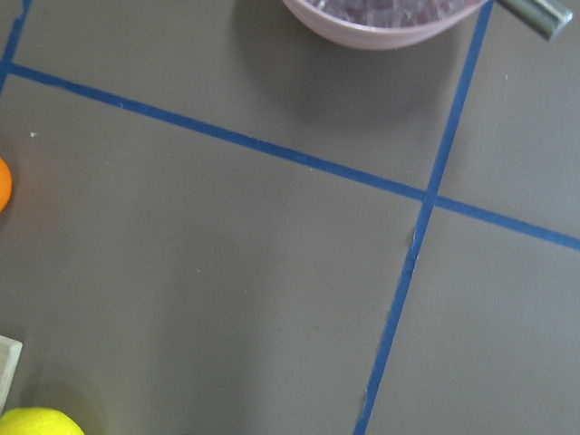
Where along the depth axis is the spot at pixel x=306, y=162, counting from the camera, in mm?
Around 374 millimeters.
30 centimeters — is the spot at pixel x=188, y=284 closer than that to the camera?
No.
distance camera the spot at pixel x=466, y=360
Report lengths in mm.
Around 368 millimeters.
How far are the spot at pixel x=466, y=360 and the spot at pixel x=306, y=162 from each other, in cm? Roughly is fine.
Around 22 centimeters.
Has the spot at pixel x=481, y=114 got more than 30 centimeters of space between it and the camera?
Yes.
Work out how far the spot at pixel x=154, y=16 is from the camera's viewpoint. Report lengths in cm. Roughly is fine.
Around 38 centimeters.
